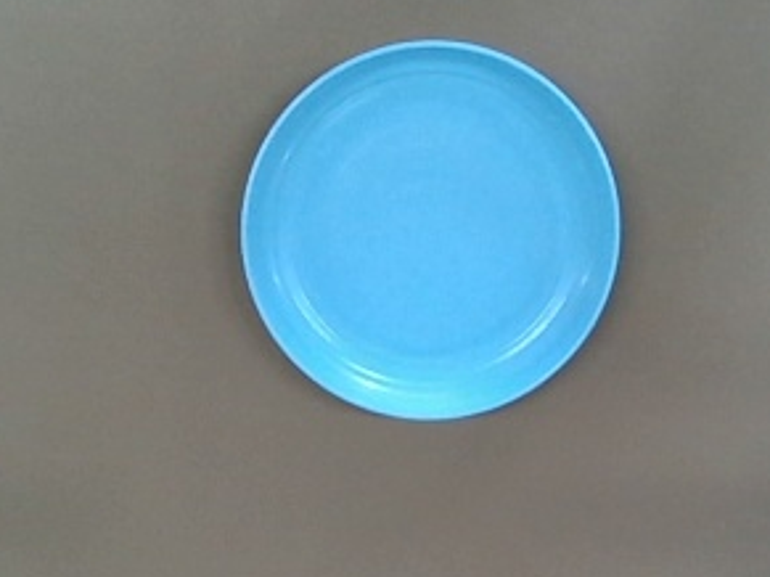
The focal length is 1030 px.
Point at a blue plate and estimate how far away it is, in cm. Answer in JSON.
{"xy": [429, 228], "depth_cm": 55.4}
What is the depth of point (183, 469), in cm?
59.9
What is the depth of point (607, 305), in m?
0.569
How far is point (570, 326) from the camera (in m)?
0.559
